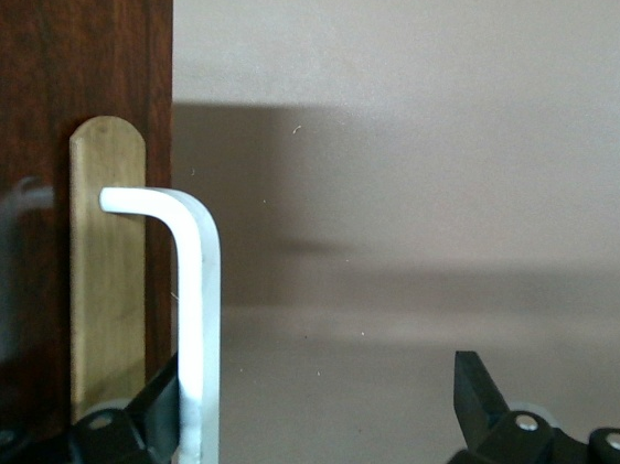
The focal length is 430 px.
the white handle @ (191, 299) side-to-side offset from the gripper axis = left by 1.5 inches
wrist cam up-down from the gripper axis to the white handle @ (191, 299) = up by 1.5 inches
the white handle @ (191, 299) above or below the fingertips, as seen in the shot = above
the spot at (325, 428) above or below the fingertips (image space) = below
